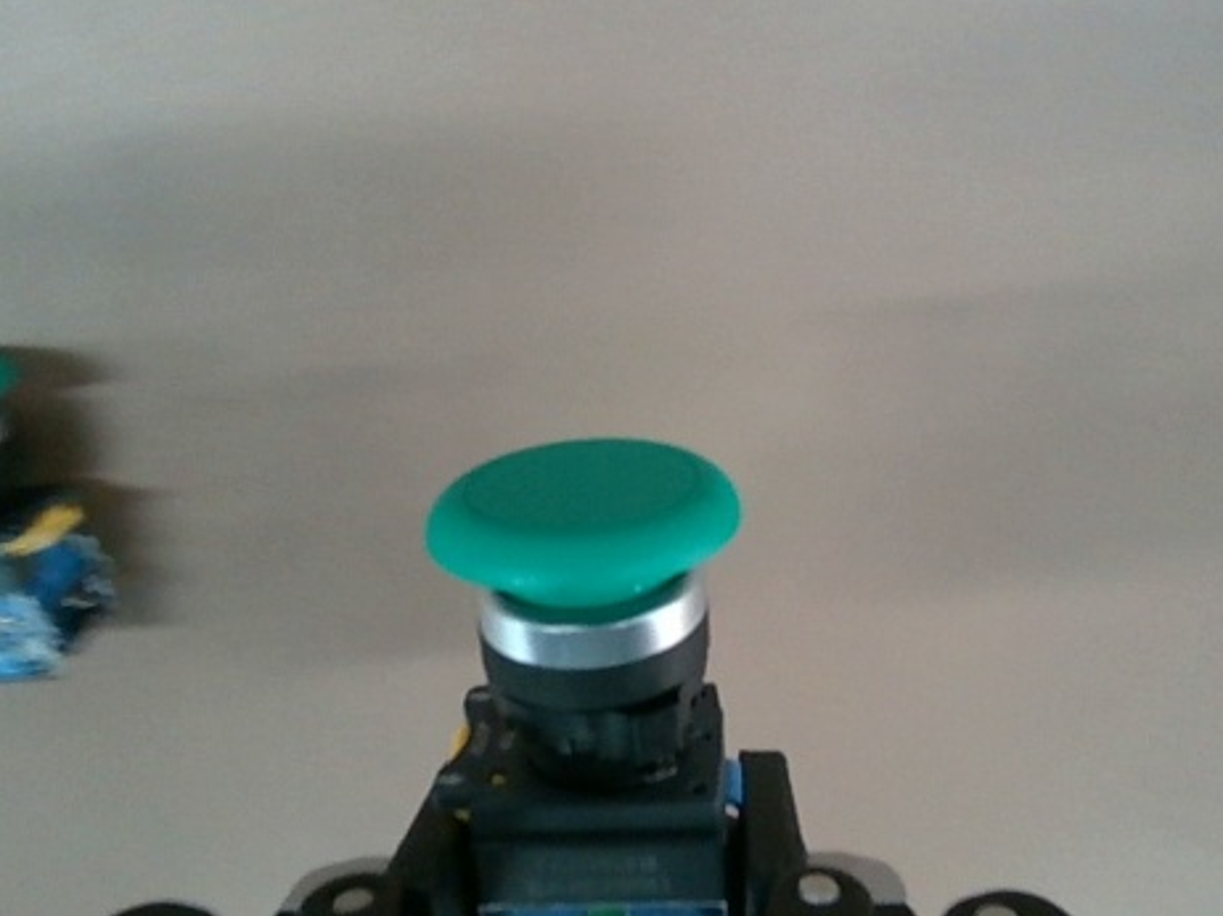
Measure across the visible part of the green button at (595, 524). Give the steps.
True span ≈ 3.9 cm
Endpoints: (430, 524), (739, 524)
Span in the image = 739 - 430 = 309 px
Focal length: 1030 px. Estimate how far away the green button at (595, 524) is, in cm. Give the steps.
Depth = focal length × true span / span in the image = 1030 × 3.9 / 309 = 13.0 cm
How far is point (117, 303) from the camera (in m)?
0.242
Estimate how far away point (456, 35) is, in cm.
21.8
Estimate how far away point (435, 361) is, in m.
0.247
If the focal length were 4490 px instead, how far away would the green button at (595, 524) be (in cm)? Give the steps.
Depth = focal length × true span / span in the image = 4490 × 3.9 / 309 = 56.7 cm
